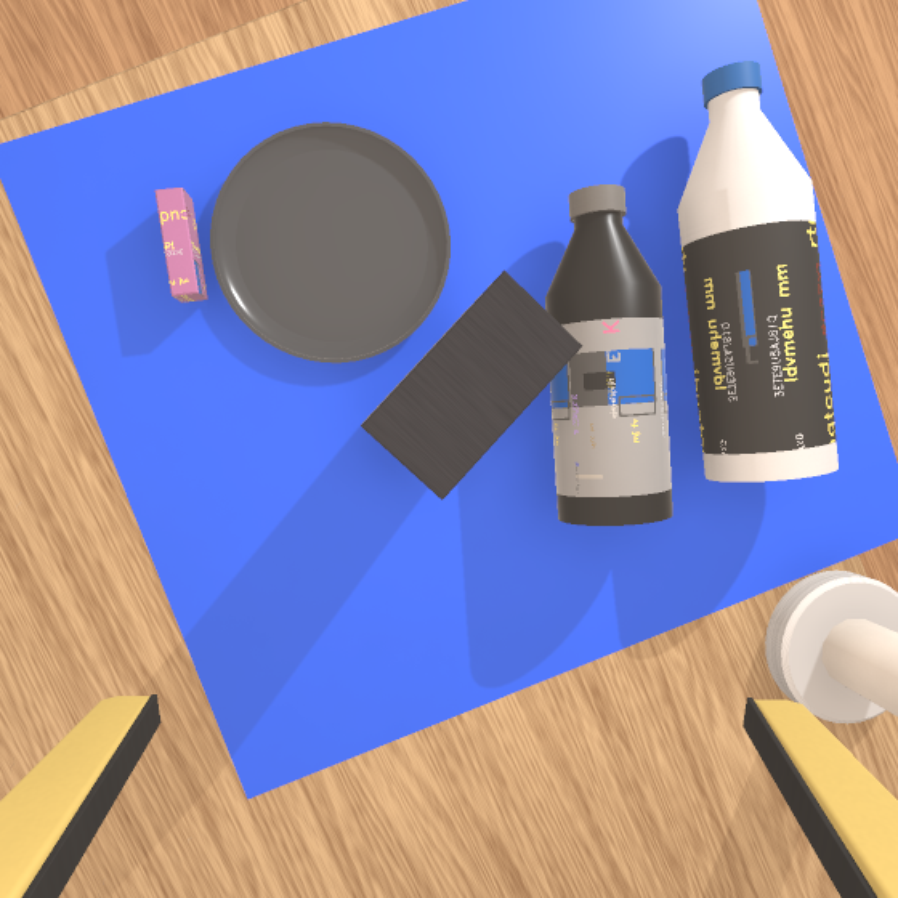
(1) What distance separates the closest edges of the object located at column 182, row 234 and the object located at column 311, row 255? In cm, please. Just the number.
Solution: 0.7
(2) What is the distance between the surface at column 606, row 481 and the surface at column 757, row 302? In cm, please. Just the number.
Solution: 11.9
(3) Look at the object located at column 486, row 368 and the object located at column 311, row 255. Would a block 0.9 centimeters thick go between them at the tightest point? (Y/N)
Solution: Y.
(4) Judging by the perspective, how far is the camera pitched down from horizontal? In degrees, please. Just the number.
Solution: 83
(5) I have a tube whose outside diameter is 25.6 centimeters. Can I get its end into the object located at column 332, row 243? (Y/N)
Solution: N.
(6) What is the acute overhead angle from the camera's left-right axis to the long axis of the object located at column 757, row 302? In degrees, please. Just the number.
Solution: 83
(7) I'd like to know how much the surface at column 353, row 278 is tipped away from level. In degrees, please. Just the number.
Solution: 0
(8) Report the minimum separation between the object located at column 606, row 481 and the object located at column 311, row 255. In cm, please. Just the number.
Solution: 5.6
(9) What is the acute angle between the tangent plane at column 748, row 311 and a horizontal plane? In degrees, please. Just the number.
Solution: 34
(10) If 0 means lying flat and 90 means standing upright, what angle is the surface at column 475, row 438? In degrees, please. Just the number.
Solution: 0
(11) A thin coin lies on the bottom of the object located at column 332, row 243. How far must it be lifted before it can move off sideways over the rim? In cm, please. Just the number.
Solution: 0.7
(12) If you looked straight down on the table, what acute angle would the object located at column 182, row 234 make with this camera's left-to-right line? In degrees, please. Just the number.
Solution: 82
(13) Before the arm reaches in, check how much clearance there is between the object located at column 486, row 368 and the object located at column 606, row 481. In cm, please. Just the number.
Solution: 1.3
